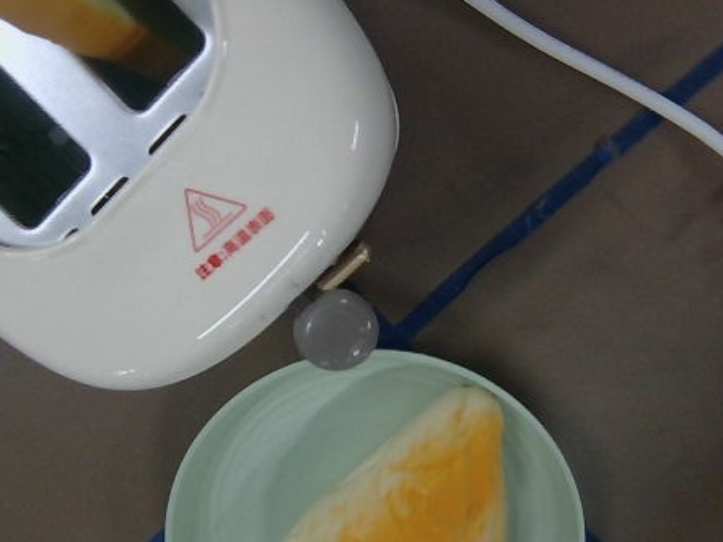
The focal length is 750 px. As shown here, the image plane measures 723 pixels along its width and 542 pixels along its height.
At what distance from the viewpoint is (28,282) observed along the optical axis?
19.6 centimetres

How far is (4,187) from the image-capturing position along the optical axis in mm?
202

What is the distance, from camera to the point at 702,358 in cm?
35.5

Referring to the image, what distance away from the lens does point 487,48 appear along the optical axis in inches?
13.04

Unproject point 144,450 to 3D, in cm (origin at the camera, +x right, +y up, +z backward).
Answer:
(-10.8, -8.9, -37.3)

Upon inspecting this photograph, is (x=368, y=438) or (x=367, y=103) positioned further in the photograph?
(x=368, y=438)

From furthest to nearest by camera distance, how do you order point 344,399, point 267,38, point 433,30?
point 344,399 > point 433,30 > point 267,38

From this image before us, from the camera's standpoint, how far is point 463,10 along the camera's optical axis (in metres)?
0.328

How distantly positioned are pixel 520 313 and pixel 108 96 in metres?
0.223

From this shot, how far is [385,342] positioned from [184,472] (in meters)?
0.111

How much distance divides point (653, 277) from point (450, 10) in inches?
6.01

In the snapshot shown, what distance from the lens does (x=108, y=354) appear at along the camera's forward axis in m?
0.200

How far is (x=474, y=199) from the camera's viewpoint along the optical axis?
1.129 feet

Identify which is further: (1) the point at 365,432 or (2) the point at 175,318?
(1) the point at 365,432

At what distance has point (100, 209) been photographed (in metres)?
0.194

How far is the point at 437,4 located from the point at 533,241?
113mm

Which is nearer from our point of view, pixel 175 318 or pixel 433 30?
pixel 175 318

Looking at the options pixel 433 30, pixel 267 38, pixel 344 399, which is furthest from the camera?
pixel 344 399

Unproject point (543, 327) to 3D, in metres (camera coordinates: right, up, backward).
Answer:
(0.086, -0.027, -0.355)

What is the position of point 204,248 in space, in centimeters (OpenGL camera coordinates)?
(-4.0, 0.6, -19.2)

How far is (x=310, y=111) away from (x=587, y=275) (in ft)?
0.672

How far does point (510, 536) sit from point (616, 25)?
24.6cm

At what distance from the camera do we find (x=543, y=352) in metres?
0.357
